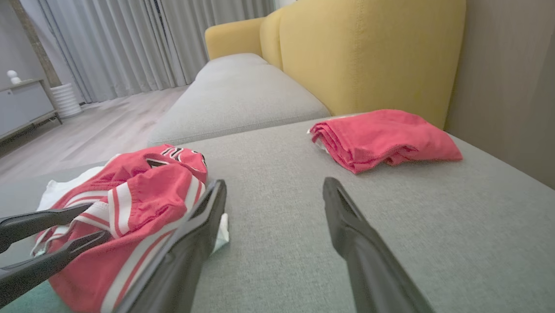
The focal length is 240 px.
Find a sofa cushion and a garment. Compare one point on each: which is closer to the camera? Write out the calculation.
Sofa cushion: at (241, 98), depth ~ 77.4 cm
Garment: at (390, 137), depth ~ 30.0 cm
Compare the depths: 30.0 < 77.4
Closer: garment
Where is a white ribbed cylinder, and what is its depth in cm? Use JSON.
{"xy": [68, 107], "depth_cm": 274.7}
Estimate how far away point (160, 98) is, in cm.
290.4
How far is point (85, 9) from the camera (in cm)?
293.6
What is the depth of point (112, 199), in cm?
20.6
